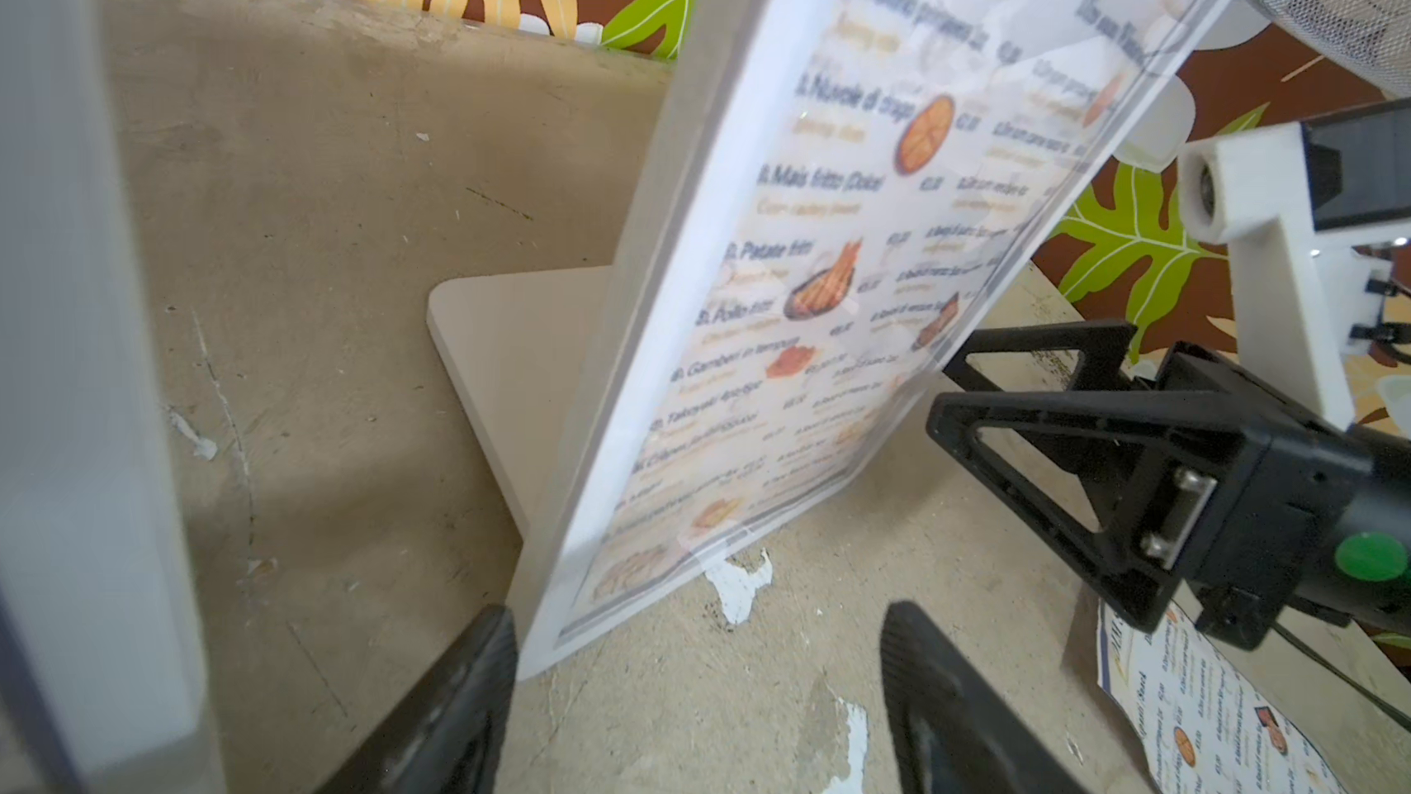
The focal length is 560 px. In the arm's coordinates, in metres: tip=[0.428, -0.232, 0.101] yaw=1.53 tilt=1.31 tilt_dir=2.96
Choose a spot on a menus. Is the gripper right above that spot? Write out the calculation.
Menus: at (1236, 767)
Where the gripper would land: (558, 746)
Offset right in the image ≈ 0.353 m
Offset up in the image ≈ 0.022 m (measured parallel to the ground, though from here the point appears below the landing spot)
Image right, in the arm's axes = (cos(yaw), sin(yaw)) = (cos(1.53), sin(1.53)) = (0.041, 0.999)
Image up, in the arm's axes = (-sin(yaw), cos(yaw)) = (-0.999, 0.041)
Move = offset right × image right + offset up × image up = 0.353 × (0.041, 0.999) + 0.022 × (-0.999, 0.041) = (-0.008, 0.354) m
Target = tip + move = (0.428, -0.232) + (-0.008, 0.354) = (0.420, 0.122) m
Distance to move = √((-0.008)² + 0.354²) = 0.354 m
Lined up (within 0.02 m)? 0.354 ≥ 0.02, so no
